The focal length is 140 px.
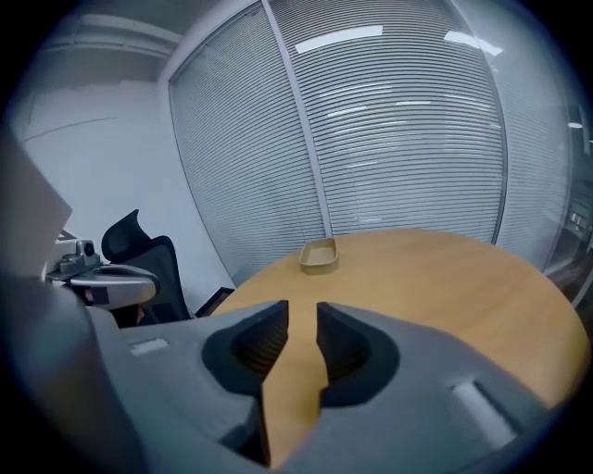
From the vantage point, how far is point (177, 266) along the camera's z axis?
19.94 inches

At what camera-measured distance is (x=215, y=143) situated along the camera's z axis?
0.83m

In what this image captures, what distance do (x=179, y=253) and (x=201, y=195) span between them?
56.8cm

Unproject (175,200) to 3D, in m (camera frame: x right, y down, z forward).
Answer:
(-1.102, -0.315, 1.011)

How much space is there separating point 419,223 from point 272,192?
909 mm

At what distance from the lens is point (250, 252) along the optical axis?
1.18 metres

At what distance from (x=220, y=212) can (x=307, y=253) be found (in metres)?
0.93

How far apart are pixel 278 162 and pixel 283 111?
0.975 feet

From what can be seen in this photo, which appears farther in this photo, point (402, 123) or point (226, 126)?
point (226, 126)

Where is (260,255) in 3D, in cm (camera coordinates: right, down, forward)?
(-31.1, 17.7, 115.6)

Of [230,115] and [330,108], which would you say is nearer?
[330,108]

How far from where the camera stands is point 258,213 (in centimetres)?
97.4

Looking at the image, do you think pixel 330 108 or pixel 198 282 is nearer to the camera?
pixel 330 108

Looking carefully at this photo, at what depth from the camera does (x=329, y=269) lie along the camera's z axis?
1.416 ft

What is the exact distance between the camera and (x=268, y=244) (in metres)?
1.07

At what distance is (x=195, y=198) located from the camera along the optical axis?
1143mm

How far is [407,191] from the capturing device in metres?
0.62

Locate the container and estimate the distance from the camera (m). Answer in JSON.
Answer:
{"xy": [319, 255], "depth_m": 0.553}
